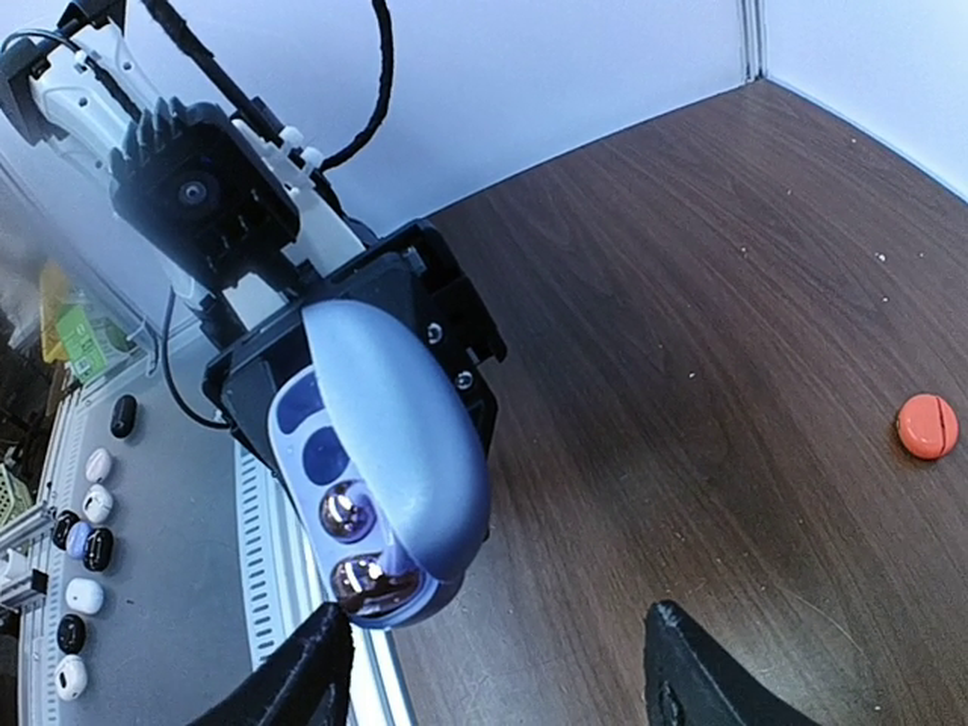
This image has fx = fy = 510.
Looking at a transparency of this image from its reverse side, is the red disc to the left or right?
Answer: left
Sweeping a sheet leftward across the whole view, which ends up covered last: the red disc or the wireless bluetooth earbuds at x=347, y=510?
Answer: the wireless bluetooth earbuds
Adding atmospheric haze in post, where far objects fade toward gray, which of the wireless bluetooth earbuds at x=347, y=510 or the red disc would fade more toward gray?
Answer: the red disc
